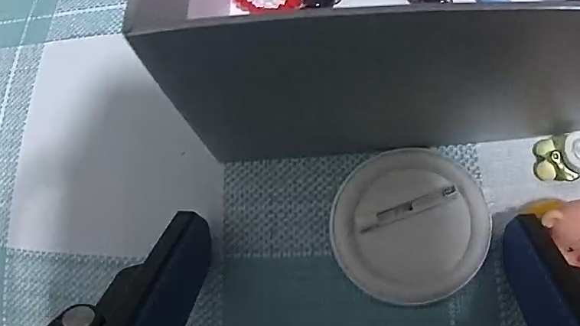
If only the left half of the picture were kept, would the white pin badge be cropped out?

Yes.

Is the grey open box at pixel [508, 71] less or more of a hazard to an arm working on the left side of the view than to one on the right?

Less.

